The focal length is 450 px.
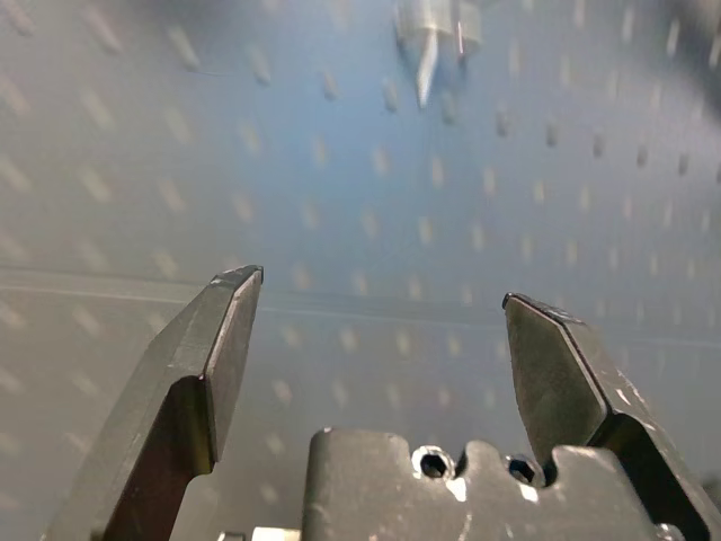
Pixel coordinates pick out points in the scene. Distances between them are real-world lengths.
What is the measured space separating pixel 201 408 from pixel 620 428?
2.95 inches

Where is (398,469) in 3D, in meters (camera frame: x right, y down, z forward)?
(0.005, 0.027, 0.061)

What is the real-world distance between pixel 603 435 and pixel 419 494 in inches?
1.66

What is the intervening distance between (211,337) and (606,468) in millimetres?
70

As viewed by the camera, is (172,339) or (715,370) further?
(715,370)

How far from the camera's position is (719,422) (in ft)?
0.751

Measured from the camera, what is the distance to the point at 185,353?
0.082m

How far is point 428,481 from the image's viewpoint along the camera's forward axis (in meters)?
0.060

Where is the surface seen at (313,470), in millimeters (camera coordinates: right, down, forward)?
(-6, 28, 62)

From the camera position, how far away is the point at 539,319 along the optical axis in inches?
4.16

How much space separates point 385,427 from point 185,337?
5.29 inches

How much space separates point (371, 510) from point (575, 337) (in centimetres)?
6.1

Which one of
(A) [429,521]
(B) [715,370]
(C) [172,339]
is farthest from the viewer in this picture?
(B) [715,370]

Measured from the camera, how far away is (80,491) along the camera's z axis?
0.191ft

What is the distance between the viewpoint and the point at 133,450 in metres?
0.064

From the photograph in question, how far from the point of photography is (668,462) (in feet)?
0.226

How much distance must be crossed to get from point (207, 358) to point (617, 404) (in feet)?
0.242

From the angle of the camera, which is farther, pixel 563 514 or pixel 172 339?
pixel 172 339

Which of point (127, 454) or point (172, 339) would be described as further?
point (172, 339)

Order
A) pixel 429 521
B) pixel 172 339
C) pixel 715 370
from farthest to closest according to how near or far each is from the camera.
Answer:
pixel 715 370
pixel 172 339
pixel 429 521

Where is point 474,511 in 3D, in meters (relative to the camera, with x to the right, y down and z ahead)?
(0.015, 0.030, 0.056)

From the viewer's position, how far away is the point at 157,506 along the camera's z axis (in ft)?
0.232

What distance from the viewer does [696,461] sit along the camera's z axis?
0.229 meters
